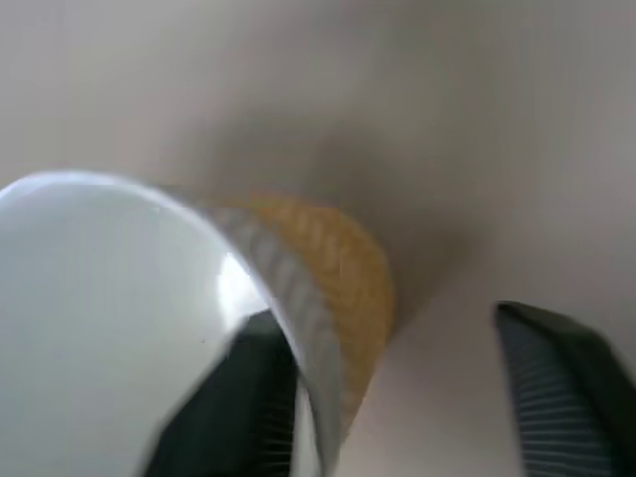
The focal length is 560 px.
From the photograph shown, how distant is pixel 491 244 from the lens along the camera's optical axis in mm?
138

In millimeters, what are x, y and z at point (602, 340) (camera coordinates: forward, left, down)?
(78, -41, 15)

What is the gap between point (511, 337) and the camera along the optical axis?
10.1 cm

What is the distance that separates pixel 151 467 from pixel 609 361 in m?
0.06

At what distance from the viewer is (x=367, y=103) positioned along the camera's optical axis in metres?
0.16

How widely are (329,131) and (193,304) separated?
6.4 centimetres

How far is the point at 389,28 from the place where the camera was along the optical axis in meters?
0.16

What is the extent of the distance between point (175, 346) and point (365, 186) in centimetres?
7.0

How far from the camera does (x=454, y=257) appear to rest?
0.466ft

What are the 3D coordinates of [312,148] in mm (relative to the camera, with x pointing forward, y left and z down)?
(172, 2, -27)

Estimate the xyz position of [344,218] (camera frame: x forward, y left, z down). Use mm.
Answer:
(158, -8, -6)

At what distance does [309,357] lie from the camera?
0.08m

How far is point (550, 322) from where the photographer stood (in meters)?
0.09

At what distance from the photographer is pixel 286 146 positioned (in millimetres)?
177

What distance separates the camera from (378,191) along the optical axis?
0.16 meters
